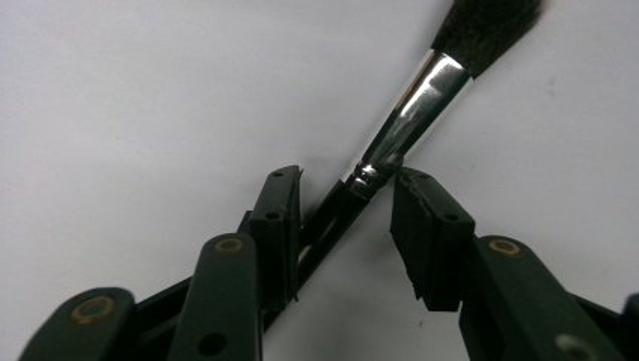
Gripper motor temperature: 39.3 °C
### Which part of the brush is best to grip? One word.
Handle

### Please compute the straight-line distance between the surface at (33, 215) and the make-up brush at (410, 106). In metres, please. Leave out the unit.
0.140

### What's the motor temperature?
39.3 °C

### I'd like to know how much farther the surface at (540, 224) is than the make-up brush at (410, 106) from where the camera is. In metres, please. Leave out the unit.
0.022

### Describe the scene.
A brush with dark bristles, a shiny metal collar and a black handle lies diagonally on a plain pale surface. The two dark jaws of a gripper reach in from the bottom, on either side of the handle.

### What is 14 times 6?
It's 84

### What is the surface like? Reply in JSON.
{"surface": "plain, smooth", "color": "pale grey-white"}

